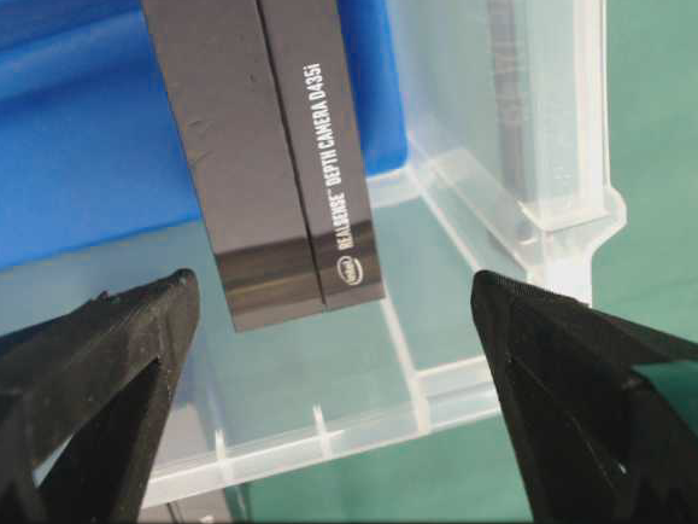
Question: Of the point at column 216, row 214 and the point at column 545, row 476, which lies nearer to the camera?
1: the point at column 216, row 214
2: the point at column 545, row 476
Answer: 2

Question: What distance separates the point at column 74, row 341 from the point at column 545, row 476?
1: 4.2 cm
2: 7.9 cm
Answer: 2

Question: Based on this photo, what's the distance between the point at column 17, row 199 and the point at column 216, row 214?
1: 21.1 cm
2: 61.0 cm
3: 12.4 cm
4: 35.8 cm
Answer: 3

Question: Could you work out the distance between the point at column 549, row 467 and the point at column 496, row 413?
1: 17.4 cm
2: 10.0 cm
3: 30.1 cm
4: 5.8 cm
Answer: 2

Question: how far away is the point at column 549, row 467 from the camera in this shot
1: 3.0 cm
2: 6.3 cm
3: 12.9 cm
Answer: 3

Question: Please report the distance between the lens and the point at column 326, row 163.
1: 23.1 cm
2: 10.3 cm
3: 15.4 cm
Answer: 1

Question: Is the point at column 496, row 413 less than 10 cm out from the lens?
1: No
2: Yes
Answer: 1

